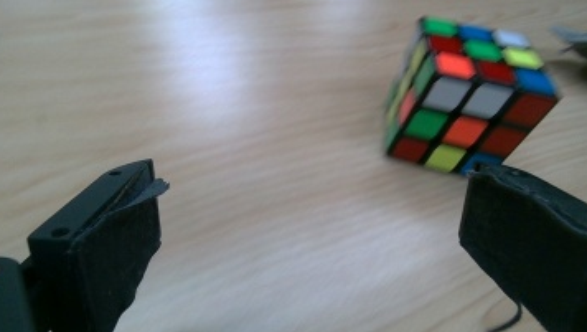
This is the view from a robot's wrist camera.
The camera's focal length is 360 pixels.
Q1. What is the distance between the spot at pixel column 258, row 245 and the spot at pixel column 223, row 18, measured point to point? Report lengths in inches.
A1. 7.9 inches.

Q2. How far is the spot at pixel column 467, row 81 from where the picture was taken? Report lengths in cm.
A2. 15.8 centimeters.

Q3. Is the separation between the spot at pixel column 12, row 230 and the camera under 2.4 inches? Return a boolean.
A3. False

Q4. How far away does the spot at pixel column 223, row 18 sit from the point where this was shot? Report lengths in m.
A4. 0.280 meters.

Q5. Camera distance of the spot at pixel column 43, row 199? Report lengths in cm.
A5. 15.1 centimeters.

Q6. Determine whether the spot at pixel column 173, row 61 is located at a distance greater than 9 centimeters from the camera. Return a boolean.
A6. True

